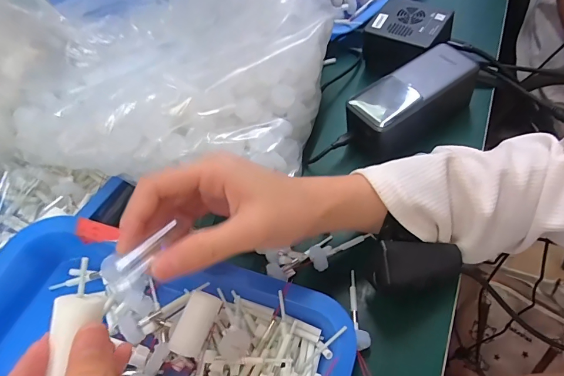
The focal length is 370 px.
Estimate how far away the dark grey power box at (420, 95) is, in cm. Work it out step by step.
Endpoints: (354, 143), (472, 58)
True span ≈ 14.1 cm
Span in the image = √((472 − 354)² + (143 − 58)²) = 145 px
Distance = focal length × true span ÷ span in the image = 370 × 14.1 ÷ 145 = 36.0 cm
